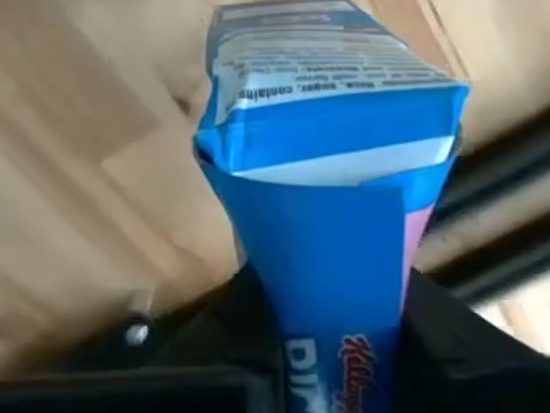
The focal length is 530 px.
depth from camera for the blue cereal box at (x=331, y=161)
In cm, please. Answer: approximately 6.6cm
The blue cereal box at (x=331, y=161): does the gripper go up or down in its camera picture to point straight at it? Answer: up
